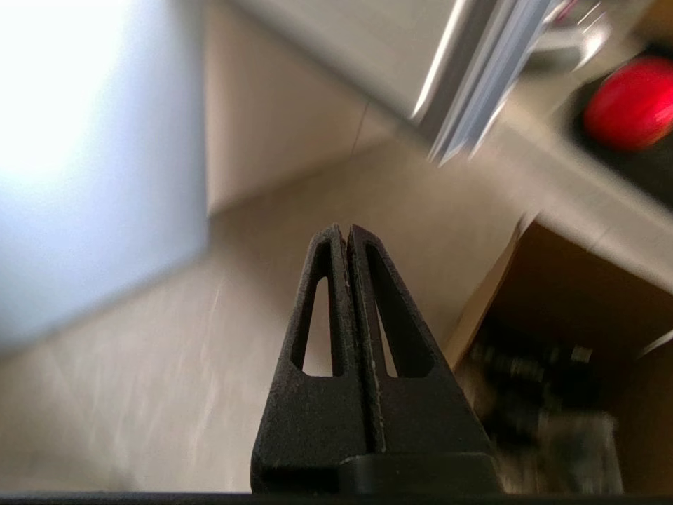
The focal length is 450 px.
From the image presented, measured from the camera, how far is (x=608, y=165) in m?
0.48

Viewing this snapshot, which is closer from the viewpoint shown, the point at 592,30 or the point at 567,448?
the point at 592,30

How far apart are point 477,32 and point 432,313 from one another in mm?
1034

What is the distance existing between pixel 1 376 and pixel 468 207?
1.50 metres

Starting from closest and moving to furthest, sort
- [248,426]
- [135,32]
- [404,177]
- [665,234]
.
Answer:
1. [665,234]
2. [135,32]
3. [248,426]
4. [404,177]

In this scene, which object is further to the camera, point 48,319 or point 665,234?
point 48,319

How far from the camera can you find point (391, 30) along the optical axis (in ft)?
1.50

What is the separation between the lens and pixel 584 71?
59.9 cm

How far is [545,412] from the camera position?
1183 mm

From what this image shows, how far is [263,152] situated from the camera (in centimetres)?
131.2

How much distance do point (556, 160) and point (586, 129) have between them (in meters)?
0.05

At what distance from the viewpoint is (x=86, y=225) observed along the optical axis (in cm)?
93.4

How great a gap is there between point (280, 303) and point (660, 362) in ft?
3.17

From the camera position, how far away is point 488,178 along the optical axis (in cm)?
180.1

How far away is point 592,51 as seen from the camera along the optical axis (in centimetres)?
57.1

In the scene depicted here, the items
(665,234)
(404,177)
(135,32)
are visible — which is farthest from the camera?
(404,177)

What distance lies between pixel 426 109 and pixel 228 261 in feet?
3.13

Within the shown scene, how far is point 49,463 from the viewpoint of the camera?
0.93 m

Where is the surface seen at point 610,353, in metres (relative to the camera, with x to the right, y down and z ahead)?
(0.735, 0.272, 1.267)

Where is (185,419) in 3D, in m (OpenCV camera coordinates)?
(-0.357, 0.391, 1.039)

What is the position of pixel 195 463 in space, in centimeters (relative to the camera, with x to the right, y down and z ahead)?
(-31.8, 47.2, 99.2)

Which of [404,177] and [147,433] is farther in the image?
[404,177]

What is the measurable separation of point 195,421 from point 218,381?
10.8cm
